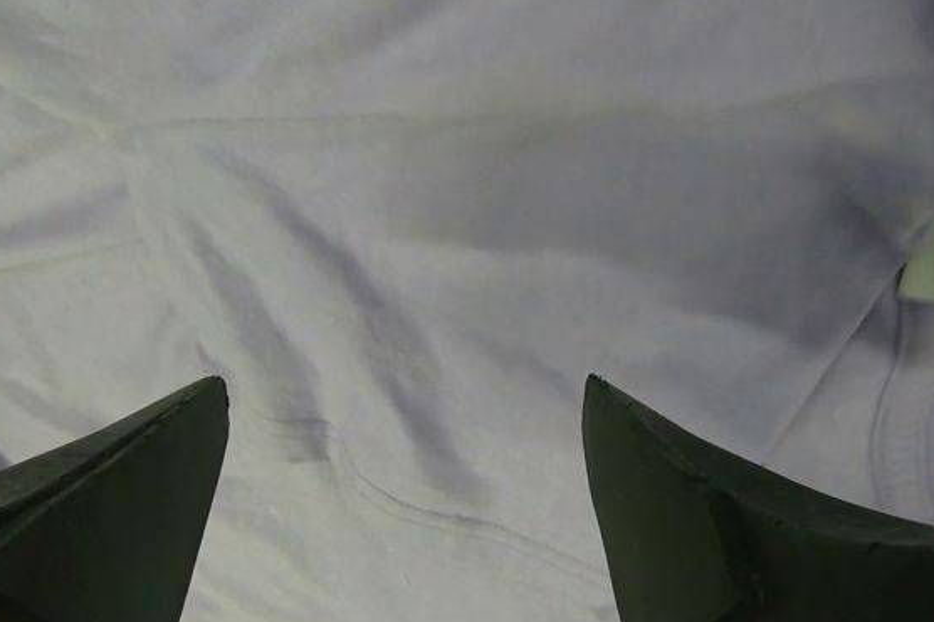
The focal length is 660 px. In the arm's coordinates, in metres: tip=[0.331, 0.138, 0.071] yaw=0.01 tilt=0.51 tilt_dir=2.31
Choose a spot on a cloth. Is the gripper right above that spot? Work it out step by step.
Cloth: at (402, 172)
Where the gripper would land: (473, 288)
Error right in the picture ≈ -0.022 m
Error up in the picture ≈ 0.033 m
Picture right, in the arm's axes = (cos(yaw), sin(yaw)) = (cos(0.01), sin(0.01)) = (1.000, 0.010)
Picture up, in the arm's axes = (-sin(yaw), cos(yaw)) = (-0.010, 1.000)
Move = error right · picture right + error up · picture up = -0.022 · (1.000, 0.010) + 0.033 · (-0.010, 1.000) = (-0.022, 0.033) m
New position = tip + move = (0.331, 0.138) + (-0.022, 0.033) = (0.309, 0.171) m
Length of the move = √((-0.022)² + 0.033²) = 0.040 m
Lined up (within 0.02 m)? 0.040 ≥ 0.02, so no
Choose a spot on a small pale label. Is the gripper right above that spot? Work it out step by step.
Small pale label: at (924, 281)
Where the gripper would land: (473, 288)
Error right in the picture ≈ 0.109 m
Error up in the picture ≈ 0.020 m
Picture right, in the arm's axes = (cos(yaw), sin(yaw)) = (cos(0.01), sin(0.01)) = (1.000, 0.010)
Picture up, in the arm's axes = (-sin(yaw), cos(yaw)) = (-0.010, 1.000)
Move = error right · picture right + error up · picture up = 0.109 · (1.000, 0.010) + 0.020 · (-0.010, 1.000) = (0.109, 0.021) m
New position = tip + move = (0.331, 0.138) + (0.109, 0.021) = (0.440, 0.159) m
Length of the move = √(0.109² + 0.021²) = 0.111 m
Lined up (within 0.02 m)? 0.111 ≥ 0.02, so no
